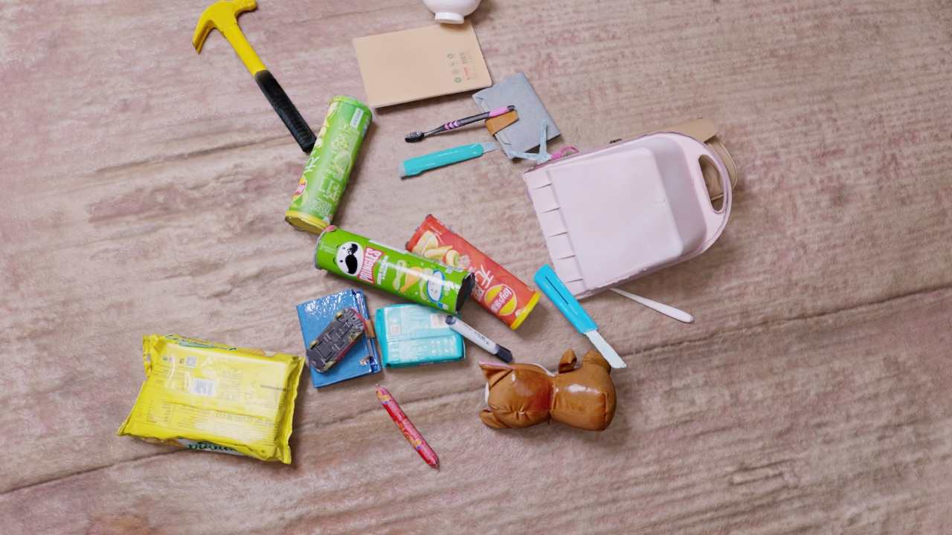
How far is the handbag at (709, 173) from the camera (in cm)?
110.5
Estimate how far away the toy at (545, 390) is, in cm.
100.0
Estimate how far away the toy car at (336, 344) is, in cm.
99.3
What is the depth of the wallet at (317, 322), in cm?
102.9
